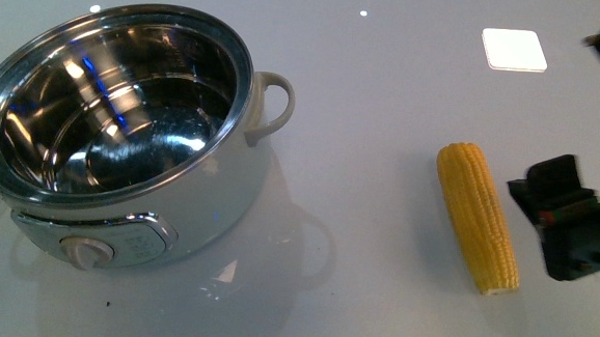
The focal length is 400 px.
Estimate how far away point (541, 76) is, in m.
0.23
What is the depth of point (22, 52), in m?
0.40
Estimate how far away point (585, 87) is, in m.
0.23
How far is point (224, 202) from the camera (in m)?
0.36
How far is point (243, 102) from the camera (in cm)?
35.8
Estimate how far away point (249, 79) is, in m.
0.37
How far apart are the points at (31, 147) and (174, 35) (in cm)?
18.2
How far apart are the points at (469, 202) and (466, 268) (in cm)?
6.2
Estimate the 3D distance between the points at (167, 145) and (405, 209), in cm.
27.2
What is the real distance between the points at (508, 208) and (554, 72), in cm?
8.0
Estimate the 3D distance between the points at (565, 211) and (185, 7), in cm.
36.8
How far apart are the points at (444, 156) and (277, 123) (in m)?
0.19
